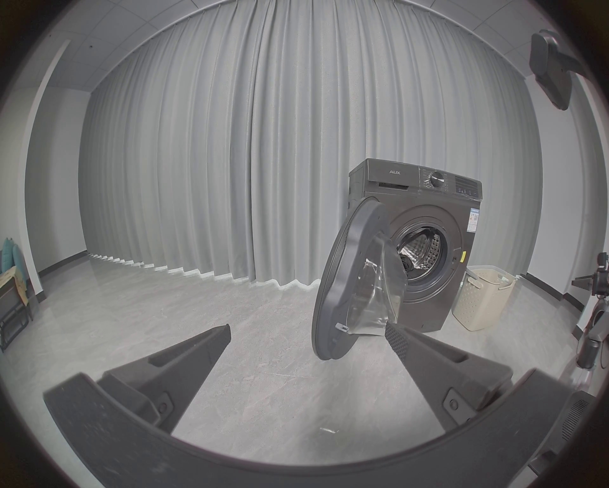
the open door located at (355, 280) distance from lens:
11.8 in
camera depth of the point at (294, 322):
35.4 in
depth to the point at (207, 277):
52.8 in
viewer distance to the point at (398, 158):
37.1 in
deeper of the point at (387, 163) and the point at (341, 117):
The point at (341, 117)
